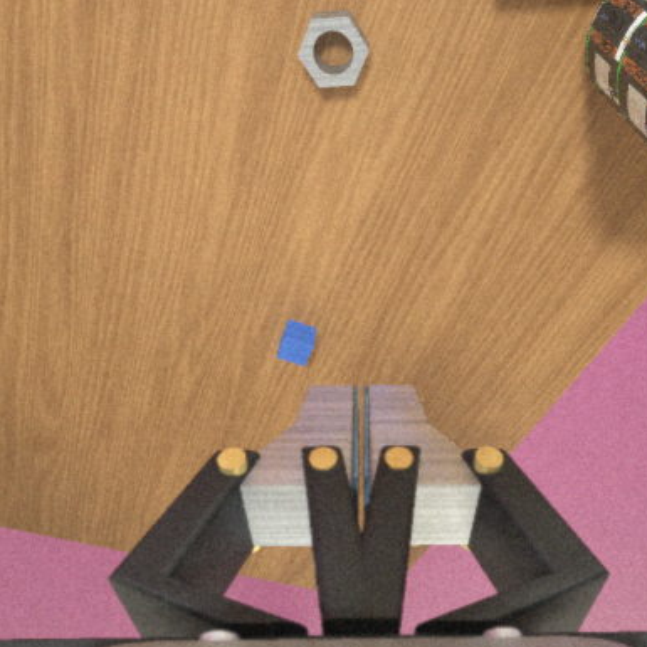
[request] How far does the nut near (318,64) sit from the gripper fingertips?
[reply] ~25.3 centimeters.
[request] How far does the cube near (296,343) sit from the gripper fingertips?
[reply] ~30.8 centimeters.
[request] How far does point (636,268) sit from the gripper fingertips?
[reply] ~34.8 centimeters.
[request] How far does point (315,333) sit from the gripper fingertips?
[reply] ~31.9 centimeters.
